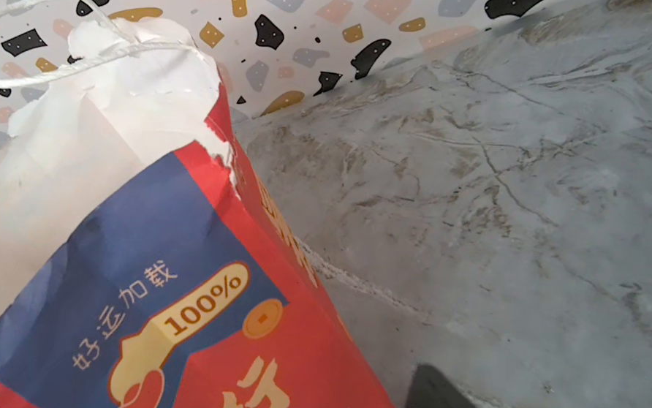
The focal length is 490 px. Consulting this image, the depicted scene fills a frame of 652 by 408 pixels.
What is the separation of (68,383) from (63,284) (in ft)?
0.11

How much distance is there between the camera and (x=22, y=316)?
14.5 cm

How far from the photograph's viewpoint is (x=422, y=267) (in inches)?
16.25

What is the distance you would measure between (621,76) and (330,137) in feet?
0.78

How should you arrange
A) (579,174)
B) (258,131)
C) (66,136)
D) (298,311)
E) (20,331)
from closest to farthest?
(20,331) < (298,311) < (66,136) < (579,174) < (258,131)

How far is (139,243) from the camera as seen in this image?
16.8 centimetres

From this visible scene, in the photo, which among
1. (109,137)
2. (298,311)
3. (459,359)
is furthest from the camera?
(459,359)

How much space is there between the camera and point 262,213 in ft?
0.69

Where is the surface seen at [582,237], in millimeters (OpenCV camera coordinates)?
(162, 15, 391)

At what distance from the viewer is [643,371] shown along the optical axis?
341 mm

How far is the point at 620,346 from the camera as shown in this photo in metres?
0.35

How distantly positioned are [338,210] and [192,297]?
0.935ft

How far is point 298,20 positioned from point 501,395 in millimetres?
359

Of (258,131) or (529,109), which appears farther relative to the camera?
(258,131)

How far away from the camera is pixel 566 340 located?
35.9cm

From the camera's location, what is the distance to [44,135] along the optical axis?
0.955 feet

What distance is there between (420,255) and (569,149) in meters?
0.14

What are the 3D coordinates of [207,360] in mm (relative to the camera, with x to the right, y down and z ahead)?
(-51, 60, 212)

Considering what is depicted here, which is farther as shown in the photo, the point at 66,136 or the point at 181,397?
the point at 66,136

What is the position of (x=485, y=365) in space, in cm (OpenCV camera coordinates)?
(9.2, 9.0, 36.4)

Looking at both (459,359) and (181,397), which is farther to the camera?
(459,359)

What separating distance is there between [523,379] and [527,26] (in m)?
0.33

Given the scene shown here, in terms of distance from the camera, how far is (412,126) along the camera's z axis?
1.618ft
